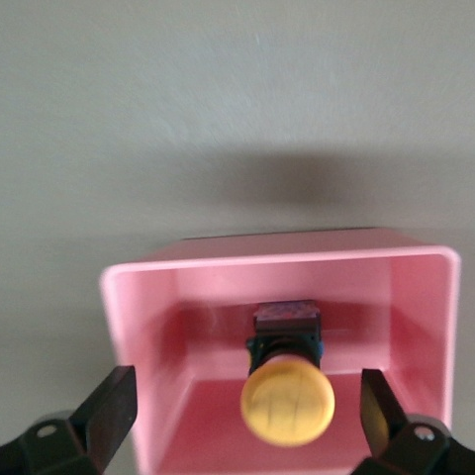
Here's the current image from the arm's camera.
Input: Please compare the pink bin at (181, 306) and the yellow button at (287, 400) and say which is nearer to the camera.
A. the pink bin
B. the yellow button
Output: B
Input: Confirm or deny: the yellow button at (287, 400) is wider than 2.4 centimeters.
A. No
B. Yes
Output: B
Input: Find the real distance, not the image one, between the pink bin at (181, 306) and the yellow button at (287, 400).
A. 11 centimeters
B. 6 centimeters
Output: A
